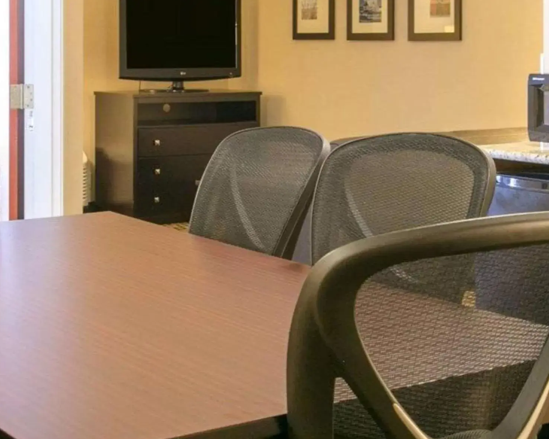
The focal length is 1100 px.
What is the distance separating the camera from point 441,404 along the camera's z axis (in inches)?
51.4

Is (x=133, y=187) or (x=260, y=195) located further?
(x=133, y=187)

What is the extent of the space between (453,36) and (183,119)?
1964 mm

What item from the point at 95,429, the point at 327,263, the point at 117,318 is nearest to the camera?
the point at 327,263

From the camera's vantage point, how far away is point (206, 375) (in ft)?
5.04

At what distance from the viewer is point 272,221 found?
268 cm

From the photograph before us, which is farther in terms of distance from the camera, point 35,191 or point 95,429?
point 35,191

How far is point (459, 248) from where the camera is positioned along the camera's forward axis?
3.75 feet

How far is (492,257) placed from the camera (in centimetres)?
125

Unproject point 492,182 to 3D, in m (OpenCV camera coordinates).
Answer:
(0.44, -0.08, 2.26)

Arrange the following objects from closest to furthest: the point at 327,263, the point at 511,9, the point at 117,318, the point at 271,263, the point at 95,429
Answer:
1. the point at 327,263
2. the point at 95,429
3. the point at 117,318
4. the point at 271,263
5. the point at 511,9

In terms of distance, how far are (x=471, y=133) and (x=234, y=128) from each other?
2862 mm

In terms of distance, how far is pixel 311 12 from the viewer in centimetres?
739

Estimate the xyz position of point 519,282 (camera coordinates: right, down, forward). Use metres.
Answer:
(0.28, 0.07, 1.30)

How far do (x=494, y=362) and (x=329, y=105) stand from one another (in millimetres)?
6078

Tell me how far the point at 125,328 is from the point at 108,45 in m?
5.97

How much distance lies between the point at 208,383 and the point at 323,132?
19.6ft

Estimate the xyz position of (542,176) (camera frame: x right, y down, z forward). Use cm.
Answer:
(83, -14, 353)

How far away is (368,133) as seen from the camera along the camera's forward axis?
7.06m

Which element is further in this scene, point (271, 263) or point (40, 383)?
point (271, 263)

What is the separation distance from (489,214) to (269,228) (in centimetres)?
112

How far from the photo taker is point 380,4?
688 centimetres

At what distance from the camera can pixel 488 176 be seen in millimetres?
2265
